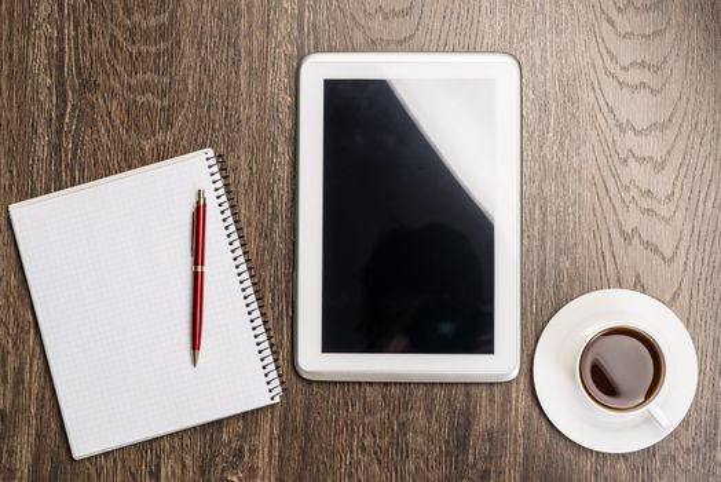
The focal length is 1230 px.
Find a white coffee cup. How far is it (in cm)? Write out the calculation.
Position in the image: (640, 406)
Edges: (592, 327), (662, 428)
Size in the image = √((662 − 592)² + (428 − 327)²) = 123 px
Actual size ≈ 9.4 cm
Depth = focal length × actual size ÷ size in the image = 1230 × 9.4 ÷ 123 = 94.0 cm
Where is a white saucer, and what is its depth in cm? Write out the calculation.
Position in the image: (564, 368)
Edges: (548, 417), (680, 321)
Size in the image = √((680 − 548)² + (417 − 321)²) = 163 px
Actual size ≈ 12.7 cm
Depth = focal length × actual size ÷ size in the image = 1230 × 12.7 ÷ 163 = 95.8 cm
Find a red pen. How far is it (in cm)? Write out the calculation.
Position in the image: (198, 273)
Edges: (196, 365), (200, 189)
Size in the image = √((200 − 196)² + (365 − 189)²) = 176 px
Actual size ≈ 13.8 cm
Depth = focal length × actual size ÷ size in the image = 1230 × 13.8 ÷ 176 = 96.4 cm
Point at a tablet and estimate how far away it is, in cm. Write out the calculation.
Position in the image: (409, 216)
Edges: (406, 379), (412, 54)
Size in the image = √((412 − 406)² + (379 − 54)²) = 325 px
Actual size ≈ 25.5 cm
Depth = focal length × actual size ÷ size in the image = 1230 × 25.5 ÷ 325 = 96.5 cm
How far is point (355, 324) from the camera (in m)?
0.965
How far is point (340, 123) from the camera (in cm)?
97.0
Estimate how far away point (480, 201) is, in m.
0.967
